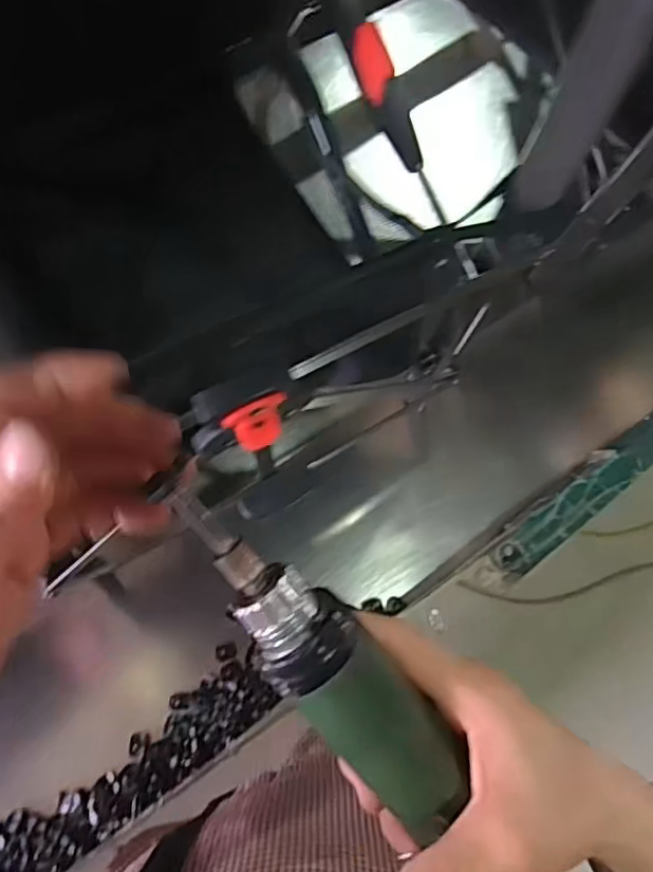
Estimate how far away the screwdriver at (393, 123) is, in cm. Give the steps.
Opposite edges: (368, 20), (440, 224)
Actual size across the view ~ 13.7 cm
Size in the image = sqrt((440 - 368)**2 + (224 - 20)**2) = 216 px
Focal length ~ 630 px
Depth = focal length * actual size / size in the image = 630 * 13.7 / 216 = 40.0 cm
